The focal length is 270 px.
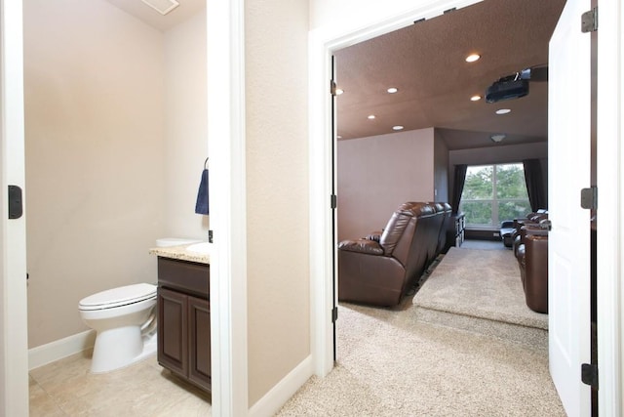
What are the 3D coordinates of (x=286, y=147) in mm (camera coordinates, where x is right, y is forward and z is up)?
(-142, 1482, 332)

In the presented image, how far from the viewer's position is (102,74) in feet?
7.22

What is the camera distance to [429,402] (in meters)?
1.43

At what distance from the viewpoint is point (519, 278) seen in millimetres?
3082

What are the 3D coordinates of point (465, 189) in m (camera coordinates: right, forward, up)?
(4.72, 8.29, 0.57)

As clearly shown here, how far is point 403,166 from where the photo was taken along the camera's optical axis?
18.9ft

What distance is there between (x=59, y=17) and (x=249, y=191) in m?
2.17

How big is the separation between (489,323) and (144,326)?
278 cm

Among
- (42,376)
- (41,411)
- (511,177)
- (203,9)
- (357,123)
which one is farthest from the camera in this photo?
(511,177)

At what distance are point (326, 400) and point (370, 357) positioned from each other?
53 centimetres

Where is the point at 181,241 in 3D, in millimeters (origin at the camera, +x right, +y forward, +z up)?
(-1065, 2205, -271)

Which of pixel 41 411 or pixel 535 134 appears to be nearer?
pixel 41 411

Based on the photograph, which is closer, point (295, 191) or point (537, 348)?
point (295, 191)

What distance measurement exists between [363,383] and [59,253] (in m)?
2.31

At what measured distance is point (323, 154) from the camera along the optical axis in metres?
1.64

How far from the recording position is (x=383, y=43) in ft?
8.12

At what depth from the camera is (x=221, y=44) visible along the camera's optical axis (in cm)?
114

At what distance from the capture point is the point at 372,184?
241 inches

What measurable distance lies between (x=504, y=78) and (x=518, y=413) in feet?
11.1

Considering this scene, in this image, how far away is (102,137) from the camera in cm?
221

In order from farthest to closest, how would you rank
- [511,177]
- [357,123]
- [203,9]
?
[511,177] → [357,123] → [203,9]

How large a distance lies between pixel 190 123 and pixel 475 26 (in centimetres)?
253

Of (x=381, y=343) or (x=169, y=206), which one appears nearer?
(x=381, y=343)
